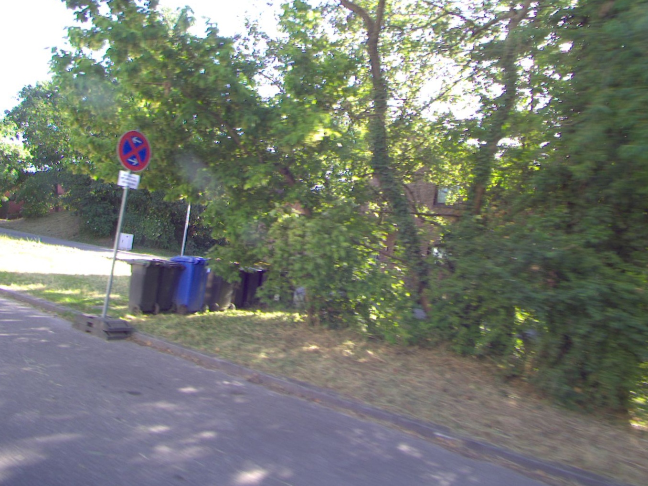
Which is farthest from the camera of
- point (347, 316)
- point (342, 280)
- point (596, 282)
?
point (347, 316)

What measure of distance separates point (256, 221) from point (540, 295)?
4193 millimetres

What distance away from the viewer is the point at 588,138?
462 cm

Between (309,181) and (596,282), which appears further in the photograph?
(309,181)

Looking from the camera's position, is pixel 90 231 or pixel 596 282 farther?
pixel 90 231

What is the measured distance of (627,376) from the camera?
547cm

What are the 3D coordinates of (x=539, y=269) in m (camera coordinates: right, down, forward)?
(2.44, 0.29, 5.44)

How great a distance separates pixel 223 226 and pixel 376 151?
286 cm

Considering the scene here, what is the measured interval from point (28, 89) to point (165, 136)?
36.1 meters

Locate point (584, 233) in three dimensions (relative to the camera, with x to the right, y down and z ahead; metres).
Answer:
(3.34, -0.12, 6.19)

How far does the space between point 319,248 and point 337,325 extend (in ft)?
5.71

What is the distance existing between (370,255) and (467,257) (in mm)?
2218

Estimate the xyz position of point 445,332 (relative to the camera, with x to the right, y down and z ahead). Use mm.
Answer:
(1902, 1349, 7491)

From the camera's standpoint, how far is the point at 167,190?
9895 millimetres

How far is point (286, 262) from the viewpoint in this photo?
7.52 m

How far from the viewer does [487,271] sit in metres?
5.91

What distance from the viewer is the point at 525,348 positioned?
6.82m

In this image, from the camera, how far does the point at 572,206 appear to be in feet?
21.1

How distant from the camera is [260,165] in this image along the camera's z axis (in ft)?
27.3

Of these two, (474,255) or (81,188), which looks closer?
(474,255)

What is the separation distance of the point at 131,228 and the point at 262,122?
2501cm

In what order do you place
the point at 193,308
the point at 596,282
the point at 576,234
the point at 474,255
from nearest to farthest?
1. the point at 596,282
2. the point at 576,234
3. the point at 474,255
4. the point at 193,308

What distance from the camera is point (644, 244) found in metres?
5.93
